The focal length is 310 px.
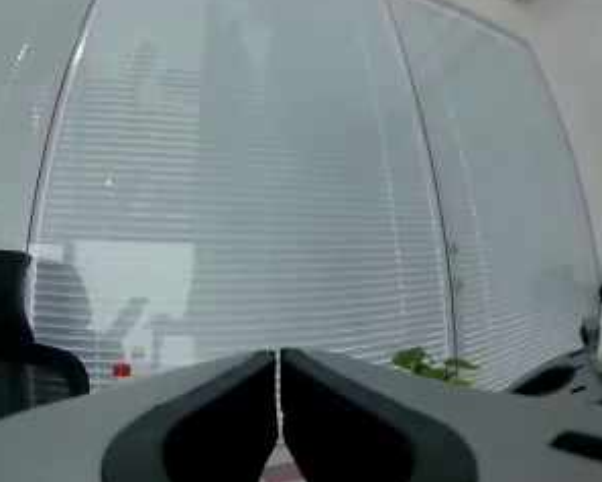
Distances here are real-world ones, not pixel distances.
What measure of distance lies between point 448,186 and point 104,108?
1047 millimetres

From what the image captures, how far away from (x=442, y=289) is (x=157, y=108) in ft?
3.10

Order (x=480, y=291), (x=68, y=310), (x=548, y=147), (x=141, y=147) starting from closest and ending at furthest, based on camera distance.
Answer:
(x=68, y=310), (x=141, y=147), (x=480, y=291), (x=548, y=147)

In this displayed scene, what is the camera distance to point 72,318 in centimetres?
56.1

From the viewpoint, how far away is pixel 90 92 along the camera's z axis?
0.63 m

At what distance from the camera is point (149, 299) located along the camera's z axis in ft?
2.05

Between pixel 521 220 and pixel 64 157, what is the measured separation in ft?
4.94

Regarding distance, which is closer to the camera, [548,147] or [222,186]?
[222,186]

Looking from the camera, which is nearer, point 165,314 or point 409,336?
point 165,314

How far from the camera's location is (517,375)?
0.94 m

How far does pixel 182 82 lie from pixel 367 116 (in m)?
0.56

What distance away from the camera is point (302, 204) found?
2.555 ft

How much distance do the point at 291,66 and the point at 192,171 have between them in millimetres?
459

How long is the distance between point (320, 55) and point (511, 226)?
922mm

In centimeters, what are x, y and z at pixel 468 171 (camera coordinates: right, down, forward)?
(59.9, -23.5, 100.5)

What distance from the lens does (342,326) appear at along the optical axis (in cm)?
76.3

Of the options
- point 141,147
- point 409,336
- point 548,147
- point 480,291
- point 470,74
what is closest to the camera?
point 141,147

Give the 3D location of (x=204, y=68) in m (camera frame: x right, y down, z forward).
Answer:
(-0.266, -0.479, 0.743)

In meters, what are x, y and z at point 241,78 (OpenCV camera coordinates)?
(-0.166, -0.457, 0.776)

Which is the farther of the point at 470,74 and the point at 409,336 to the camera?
the point at 470,74

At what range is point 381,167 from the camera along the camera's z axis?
880 millimetres

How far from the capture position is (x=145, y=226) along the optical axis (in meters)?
0.64

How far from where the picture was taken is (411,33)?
1.06 meters
